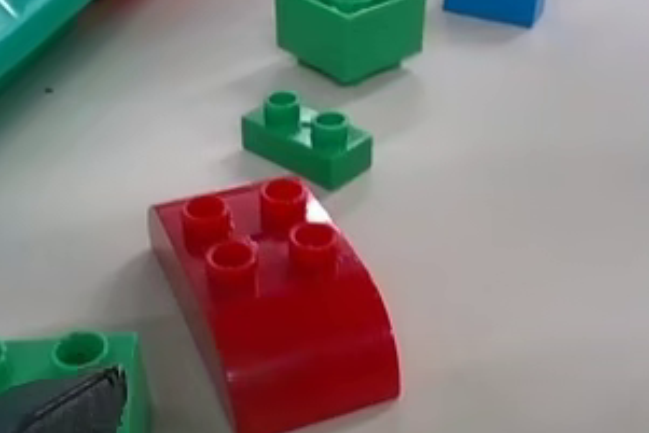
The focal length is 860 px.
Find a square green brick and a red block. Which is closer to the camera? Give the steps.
Square green brick: pixel (307, 141), depth ~ 20.4 cm
Red block: pixel (279, 300), depth ~ 14.7 cm
Compare the depths: 14.7 < 20.4
Closer to the camera: red block
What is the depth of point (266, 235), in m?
0.163
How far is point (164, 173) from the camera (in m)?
0.209
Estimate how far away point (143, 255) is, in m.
0.185
